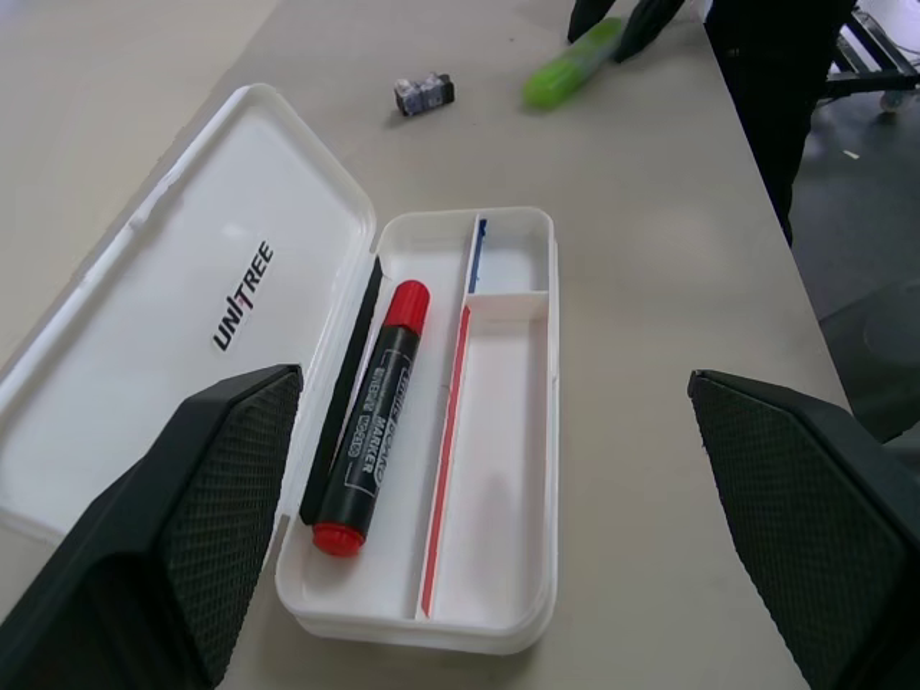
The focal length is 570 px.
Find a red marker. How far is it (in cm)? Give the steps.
Pixel: (368, 421)
Edge pixels: (352, 410), (394, 425)
Size in the image = sqrt((394 - 352)^2 + (425 - 410)^2) = 45 px
True size: about 1.8 cm
Depth = focal length * true size / size in the image = 570 * 1.8 / 45 = 22.8 cm
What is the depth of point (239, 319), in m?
0.196
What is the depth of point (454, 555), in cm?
19.5
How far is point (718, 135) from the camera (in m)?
0.339
